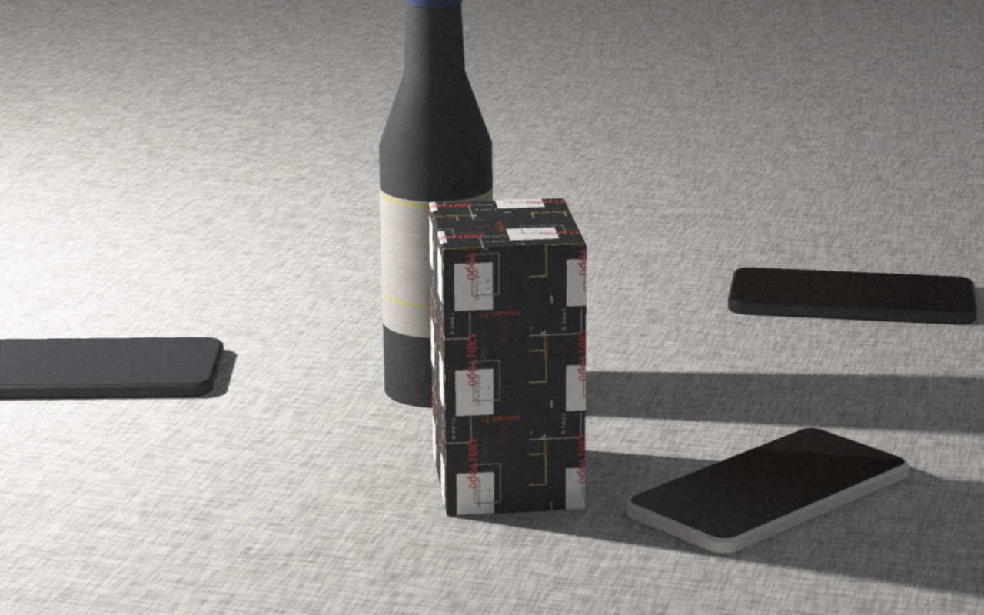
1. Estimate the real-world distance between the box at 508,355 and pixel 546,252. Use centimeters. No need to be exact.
~5 centimeters
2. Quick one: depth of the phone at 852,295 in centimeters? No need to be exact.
~138 centimeters
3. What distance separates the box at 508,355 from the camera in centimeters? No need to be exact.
~108 centimeters
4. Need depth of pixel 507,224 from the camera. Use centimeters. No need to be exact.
~109 centimeters
